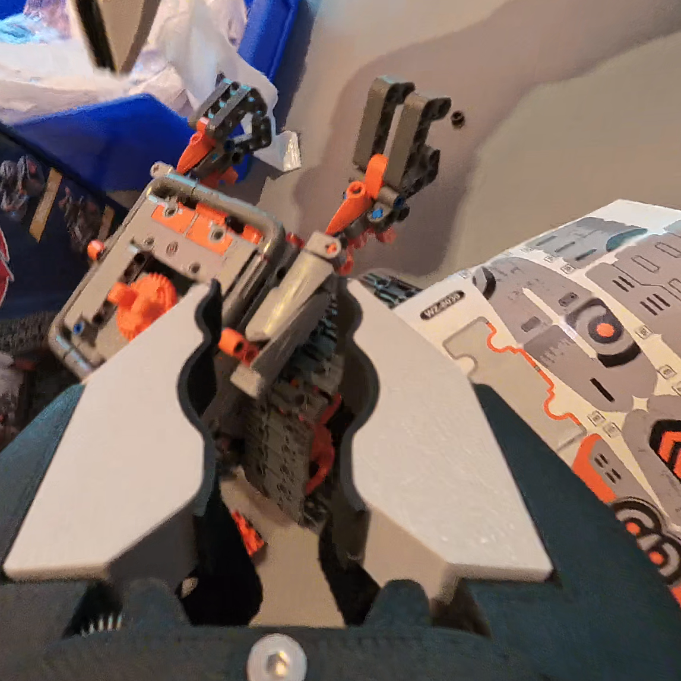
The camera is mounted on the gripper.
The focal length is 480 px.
* **depth margin the spot at pixel <670, 271> over the spot at pixel <345, 280> (inches):** 2.7
* **the spot at pixel <604, 158> depth from viewpoint (inches):** 10.3
* **more distant: the spot at pixel <399, 302> or the spot at pixel <80, 130>:** spot at pixel <80, 130>
